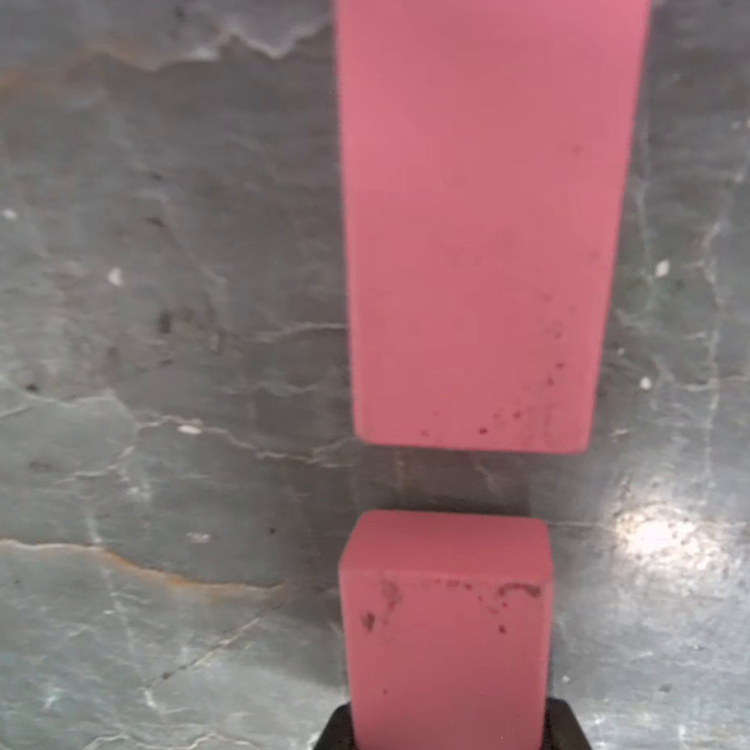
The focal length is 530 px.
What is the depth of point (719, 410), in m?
0.08
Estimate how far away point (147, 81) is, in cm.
6.5
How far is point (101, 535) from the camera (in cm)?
9.2
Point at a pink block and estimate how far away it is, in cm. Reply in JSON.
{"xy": [444, 577], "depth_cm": 6.9}
